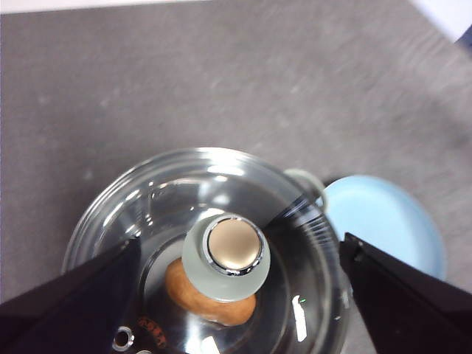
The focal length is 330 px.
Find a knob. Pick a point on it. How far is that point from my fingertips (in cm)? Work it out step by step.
Where the fingertips would meet: at (241, 245), depth ~ 13.3 cm
Knob: at (234, 247), depth ~ 24.7 cm
Forward = object depth - fingertip depth = 24.7 - 13.3 = 11.4 cm
Right of the fingertips ~ -0.5 cm
Down from the fingertips ~ 2.5 cm
Distance = sqrt(forward**2 + right**2 + down**2) = sqrt(11.4**2 + (-0.5)**2 + 2.5**2) = 11.7 cm
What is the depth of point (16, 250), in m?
0.388
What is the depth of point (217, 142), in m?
0.523
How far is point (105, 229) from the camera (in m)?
0.288
